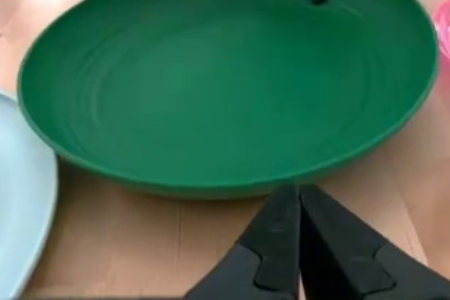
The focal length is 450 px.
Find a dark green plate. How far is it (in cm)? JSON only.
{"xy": [209, 87], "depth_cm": 28.7}
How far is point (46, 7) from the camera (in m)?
0.410
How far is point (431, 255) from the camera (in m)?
0.194
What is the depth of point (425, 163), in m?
0.235
